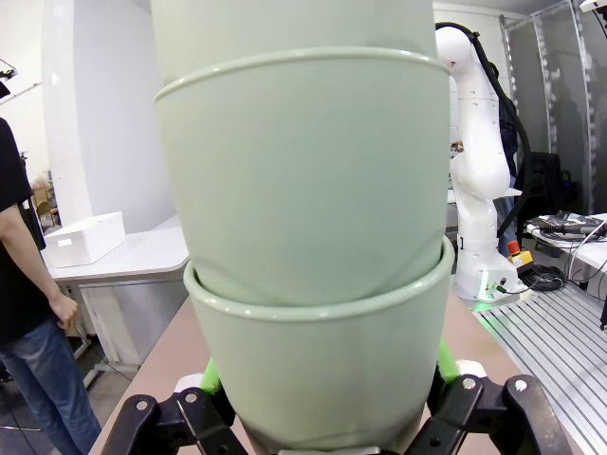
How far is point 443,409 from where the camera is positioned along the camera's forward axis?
3.24 inches

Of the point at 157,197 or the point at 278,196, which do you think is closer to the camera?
the point at 278,196

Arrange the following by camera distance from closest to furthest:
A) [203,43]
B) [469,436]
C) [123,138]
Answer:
[203,43]
[469,436]
[123,138]

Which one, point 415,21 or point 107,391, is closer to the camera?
point 415,21

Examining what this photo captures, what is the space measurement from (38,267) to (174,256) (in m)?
0.56

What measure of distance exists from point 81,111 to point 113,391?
168.7cm

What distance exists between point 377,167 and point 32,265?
3.039 feet

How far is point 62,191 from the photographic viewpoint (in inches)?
64.07

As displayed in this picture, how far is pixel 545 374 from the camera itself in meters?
0.53

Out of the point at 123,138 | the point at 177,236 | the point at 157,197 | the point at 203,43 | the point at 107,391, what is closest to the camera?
the point at 203,43

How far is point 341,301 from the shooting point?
7.2 centimetres

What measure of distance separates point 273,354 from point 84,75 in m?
2.27

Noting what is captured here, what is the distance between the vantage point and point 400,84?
0.200ft

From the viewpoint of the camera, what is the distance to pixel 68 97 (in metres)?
1.53

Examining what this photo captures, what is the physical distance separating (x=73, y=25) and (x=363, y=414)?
2319mm

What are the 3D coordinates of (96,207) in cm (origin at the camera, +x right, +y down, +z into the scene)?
(-124.2, -15.8, 178.3)

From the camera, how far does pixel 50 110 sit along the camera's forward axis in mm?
1527

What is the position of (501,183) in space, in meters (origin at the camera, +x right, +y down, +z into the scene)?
(0.465, -0.119, 0.723)

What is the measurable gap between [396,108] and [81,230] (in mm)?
1490

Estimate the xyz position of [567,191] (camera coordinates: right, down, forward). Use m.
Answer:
(2.630, -0.428, 2.734)

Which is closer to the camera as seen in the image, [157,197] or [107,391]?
[107,391]

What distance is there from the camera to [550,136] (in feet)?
9.94

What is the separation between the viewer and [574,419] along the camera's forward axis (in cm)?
39.8
